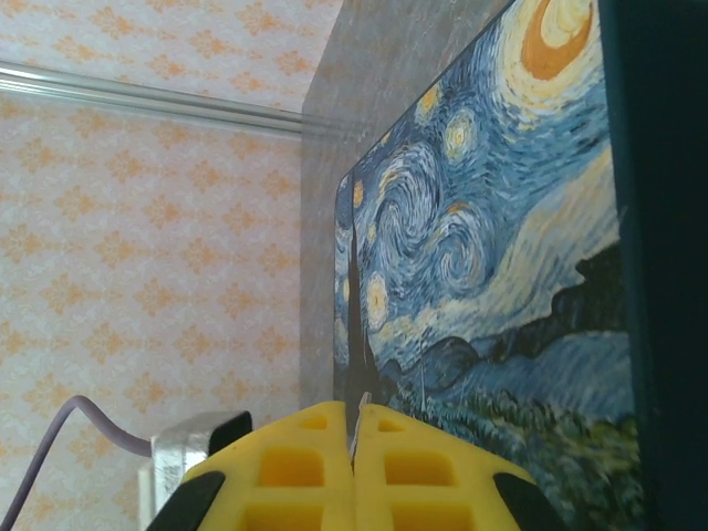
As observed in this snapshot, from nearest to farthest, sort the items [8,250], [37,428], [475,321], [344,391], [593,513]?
[593,513]
[475,321]
[344,391]
[37,428]
[8,250]

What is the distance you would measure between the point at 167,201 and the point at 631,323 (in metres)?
0.747

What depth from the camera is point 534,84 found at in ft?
0.307

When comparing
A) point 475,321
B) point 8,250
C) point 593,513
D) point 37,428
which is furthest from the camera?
point 8,250

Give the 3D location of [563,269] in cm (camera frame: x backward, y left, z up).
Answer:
(-8.4, -4.0, -0.1)

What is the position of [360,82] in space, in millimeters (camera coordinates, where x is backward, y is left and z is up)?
(-451, -2, 188)

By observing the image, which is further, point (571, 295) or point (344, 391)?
point (344, 391)

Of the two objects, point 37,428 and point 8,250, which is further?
point 8,250

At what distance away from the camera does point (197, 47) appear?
63.4cm

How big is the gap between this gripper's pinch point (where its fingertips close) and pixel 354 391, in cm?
10.4

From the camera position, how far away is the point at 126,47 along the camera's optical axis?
2.066 ft

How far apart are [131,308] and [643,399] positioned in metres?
0.711

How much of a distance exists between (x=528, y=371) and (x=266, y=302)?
2.184 ft

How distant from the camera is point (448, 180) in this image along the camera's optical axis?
12.6 cm

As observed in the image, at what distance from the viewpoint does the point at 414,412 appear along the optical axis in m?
0.139

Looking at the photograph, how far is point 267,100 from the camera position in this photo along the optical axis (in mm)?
760

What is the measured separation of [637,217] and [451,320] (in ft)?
0.192

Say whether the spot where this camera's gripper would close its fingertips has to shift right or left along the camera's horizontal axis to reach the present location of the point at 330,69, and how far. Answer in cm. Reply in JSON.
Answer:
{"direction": "left", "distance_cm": 3.8}

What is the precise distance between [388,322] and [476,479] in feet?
0.330

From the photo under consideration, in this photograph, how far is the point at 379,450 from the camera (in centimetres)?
7.0

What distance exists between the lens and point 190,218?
721 millimetres

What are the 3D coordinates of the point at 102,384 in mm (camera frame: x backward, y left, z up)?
(-622, 372, -178)

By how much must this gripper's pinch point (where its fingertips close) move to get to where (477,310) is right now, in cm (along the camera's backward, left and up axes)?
(-1.6, -3.0, 2.3)

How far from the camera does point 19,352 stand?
599 millimetres

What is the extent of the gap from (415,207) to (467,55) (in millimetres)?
48

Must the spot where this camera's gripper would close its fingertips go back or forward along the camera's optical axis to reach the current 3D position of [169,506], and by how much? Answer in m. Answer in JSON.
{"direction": "back", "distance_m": 0.037}

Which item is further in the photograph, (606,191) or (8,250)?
(8,250)
